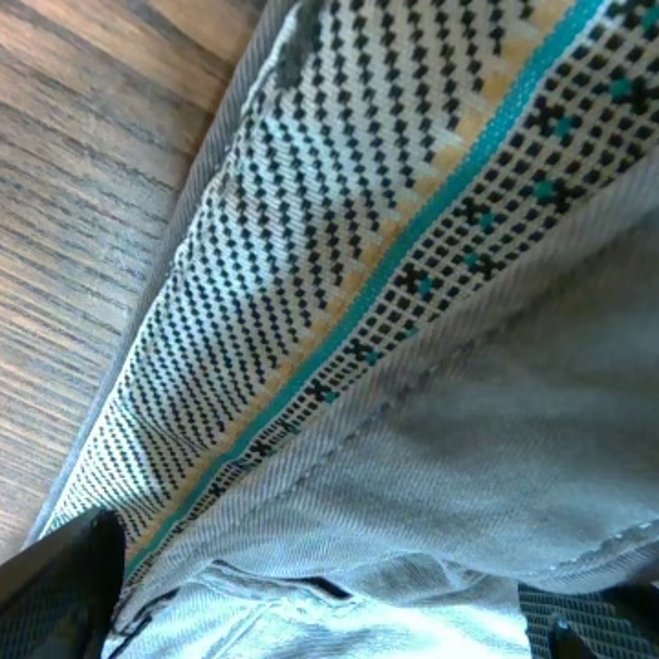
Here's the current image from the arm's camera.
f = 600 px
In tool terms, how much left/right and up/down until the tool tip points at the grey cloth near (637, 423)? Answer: Right: 3.7 centimeters / up: 3.2 centimeters
